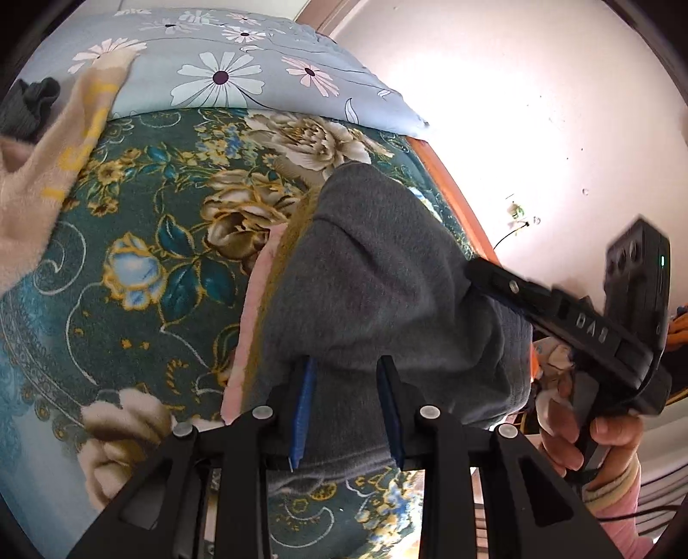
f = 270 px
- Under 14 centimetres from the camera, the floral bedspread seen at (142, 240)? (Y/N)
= N
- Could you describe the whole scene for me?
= A stack of folded cloths, with a dark grey one on top, lies on a dark green bed cover with a flower pattern. Black gripper jaws reach in from the bottom, and on the right a hand holds another black device marked "DAS" or similar. Light blue bedding with daisy-like flowers lies at the top, beside a pale wall.
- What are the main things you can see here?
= Folded cloths, floral bedding, grippers, a hand, a wall
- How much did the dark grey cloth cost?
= Can't tell from the photo.
